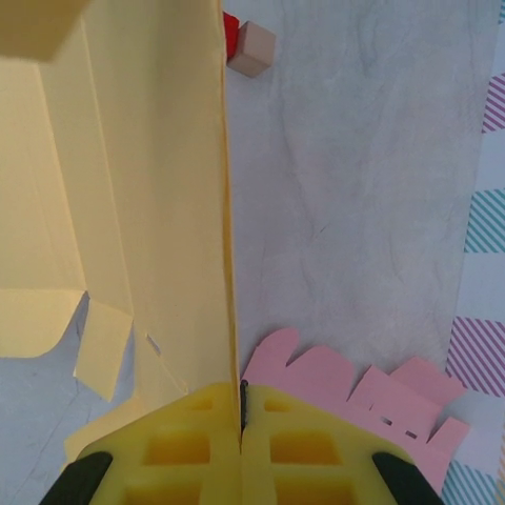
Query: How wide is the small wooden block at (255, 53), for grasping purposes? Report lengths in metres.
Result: 0.033 m, roughly.
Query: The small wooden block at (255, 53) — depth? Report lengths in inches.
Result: The small wooden block at (255, 53) sits about 13.8 in away.
